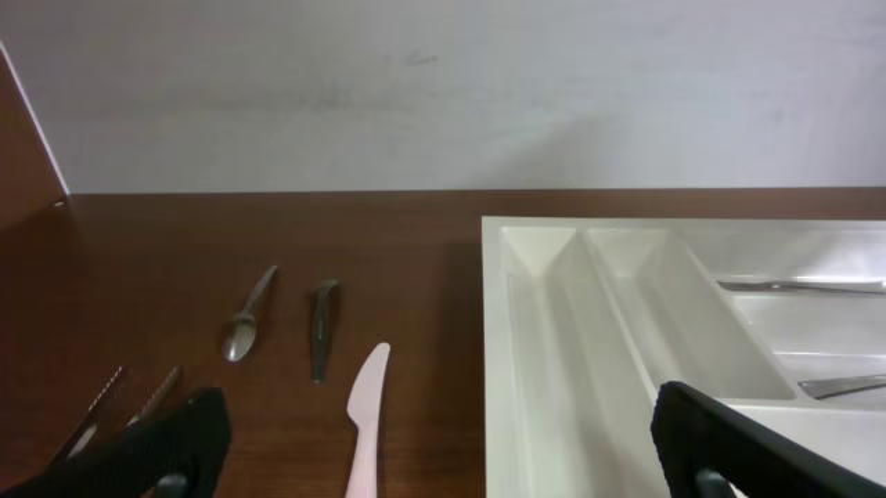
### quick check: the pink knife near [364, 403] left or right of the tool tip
left

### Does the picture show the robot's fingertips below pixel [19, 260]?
yes

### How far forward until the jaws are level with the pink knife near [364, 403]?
6.2 in

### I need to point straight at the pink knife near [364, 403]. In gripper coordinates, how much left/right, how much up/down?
left by 2.1 in / down by 6.1 in

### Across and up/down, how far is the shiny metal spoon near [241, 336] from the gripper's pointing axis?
left by 6.3 in / down by 5.8 in

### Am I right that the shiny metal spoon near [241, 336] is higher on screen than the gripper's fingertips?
yes

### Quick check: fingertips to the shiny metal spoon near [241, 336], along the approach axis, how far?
8.6 in

